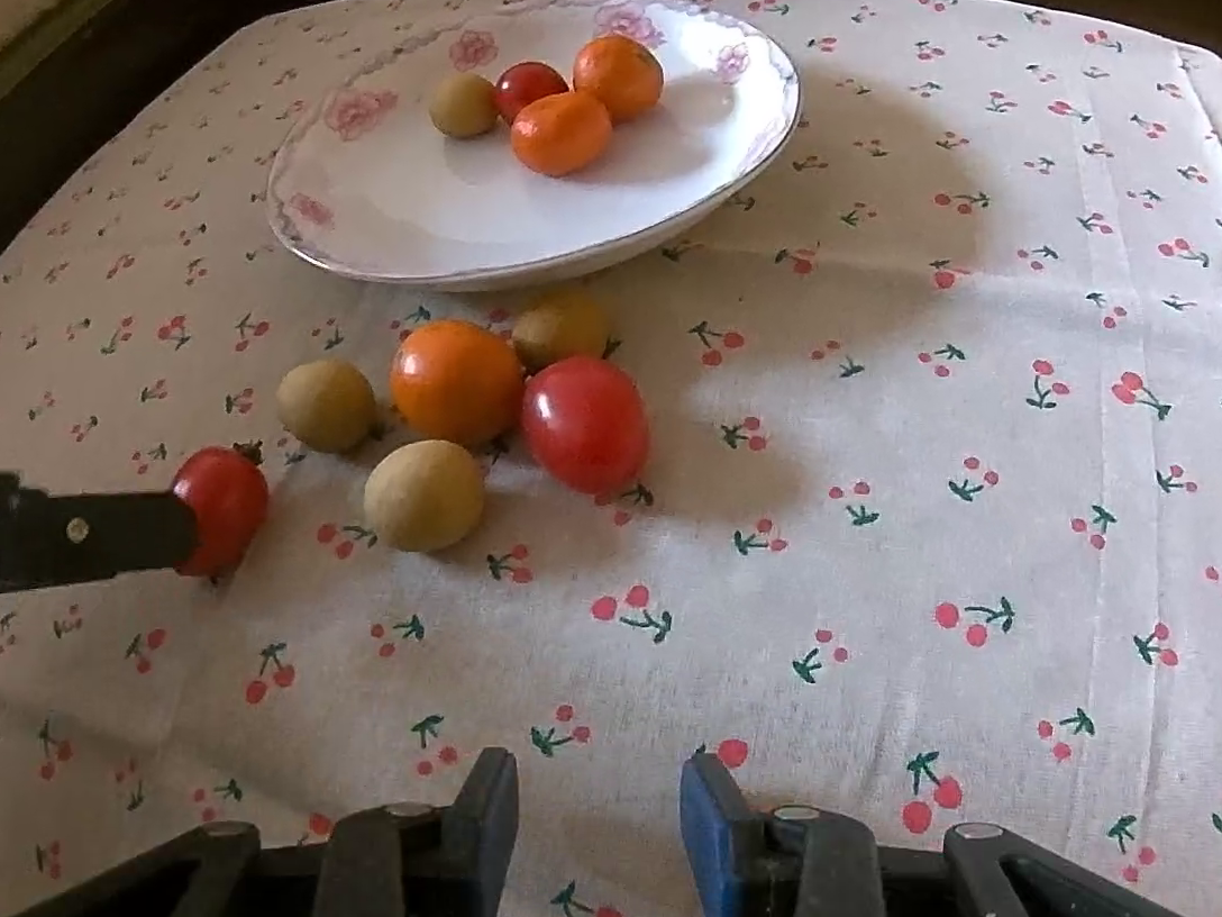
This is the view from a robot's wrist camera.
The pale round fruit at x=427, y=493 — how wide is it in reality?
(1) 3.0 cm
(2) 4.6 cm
1

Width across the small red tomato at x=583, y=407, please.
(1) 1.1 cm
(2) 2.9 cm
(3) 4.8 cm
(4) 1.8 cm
2

